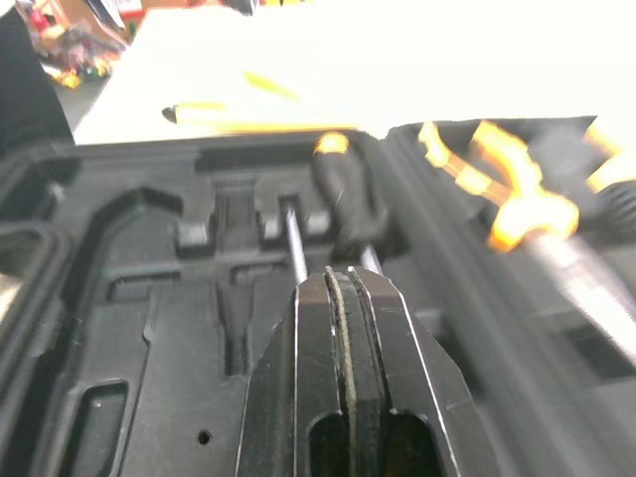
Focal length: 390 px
estimated depth of pixel x=581, y=404 (inches) = 4.1
pixel x=46, y=103/pixel x=181, y=404 closer to camera = pixel x=181, y=404
range to pixel x=611, y=374 (inches) = 4.7
